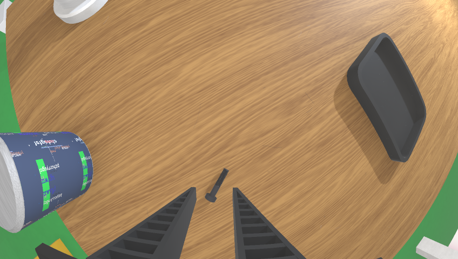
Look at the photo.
- gripper approach distance the tray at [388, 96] (cm): 9
- the bolt at [216, 186] forward offset from the gripper tips along the gripper's axis (cm): 4
- Vertical end effector aim correction toward the tray (wrist cam): up
- required gripper move to reach the spot at pixel [392, 253] (cm; positive means right and up and forward): [33, -21, 8]
